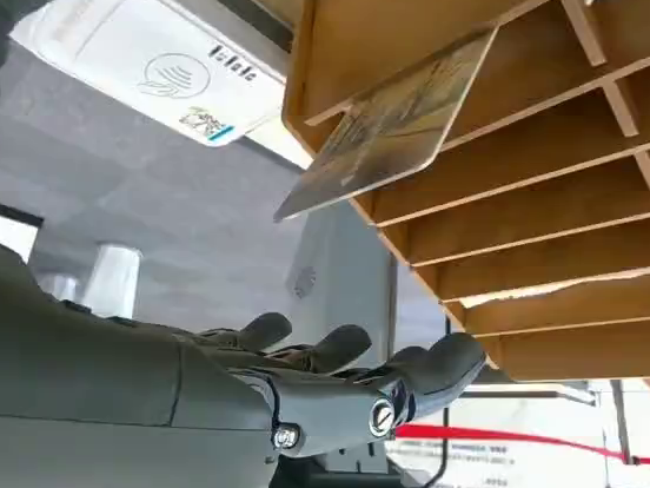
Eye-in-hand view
The depth of the spot at [73, 146] exceeds that of the spot at [442, 117] by 5.8 ft.
The depth of the spot at [259, 231] exceeds that of the card seen at [389, 123] by 7.6 ft.
The depth of the spot at [465, 447] exceeds that of the spot at [318, 84] by 15.6 ft.
The depth of the spot at [66, 162] exceeds that of the spot at [351, 303] by 2.0 ft.
The distance separating the card seen at [389, 123] and the spot at [259, 231] is roughly 7.7 ft.
As the crow flies, the spot at [351, 303] to the spot at [318, 84] is 4.0 ft.
